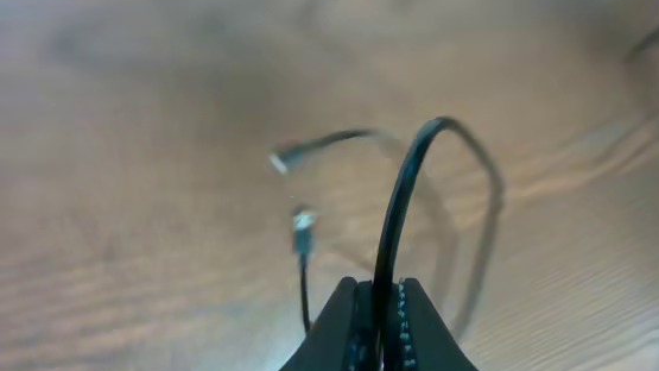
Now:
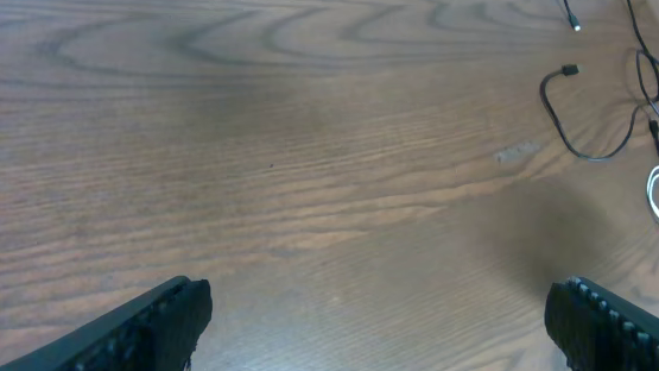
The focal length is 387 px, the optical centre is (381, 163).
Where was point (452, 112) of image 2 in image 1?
[524, 91]
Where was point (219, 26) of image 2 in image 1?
[249, 3]
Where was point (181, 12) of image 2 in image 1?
out of view
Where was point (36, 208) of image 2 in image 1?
[59, 228]
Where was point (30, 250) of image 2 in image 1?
[56, 276]
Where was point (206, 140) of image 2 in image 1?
[241, 140]
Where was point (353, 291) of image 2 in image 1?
hidden
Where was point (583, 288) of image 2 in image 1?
on the gripper
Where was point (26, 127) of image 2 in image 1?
[44, 135]
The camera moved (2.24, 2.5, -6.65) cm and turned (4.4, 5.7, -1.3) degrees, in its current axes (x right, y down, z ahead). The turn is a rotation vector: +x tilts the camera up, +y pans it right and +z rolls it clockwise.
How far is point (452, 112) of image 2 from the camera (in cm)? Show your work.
Match in image 1: (524, 91)
Lens distortion: small
With the camera's turn undone = (524, 91) rotated by (-4.4, -5.7, 1.3) degrees = (482, 126)
Shift in x = 482 - 452 = 30 px
Pixels from centre = 482 - 381 = 101 px
Depth = (focal length * move right - pixels from centre * move ahead) / shift = (387 * 2.24 - 101 * (-6.65)) / 30 = (866.88 - (-671.65)) / 30 = 1538.53 / 30 = 51.3 cm
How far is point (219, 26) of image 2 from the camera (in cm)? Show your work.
Match in image 1: (249, 3)
Lens distortion: small
With the camera's turn undone = (249, 3) rotated by (-4.4, -5.7, 1.3) degrees = (212, 28)
Shift in x = 212 - 219 = -7 px, too small to triangulate
Depth by eye: about 43.4 cm
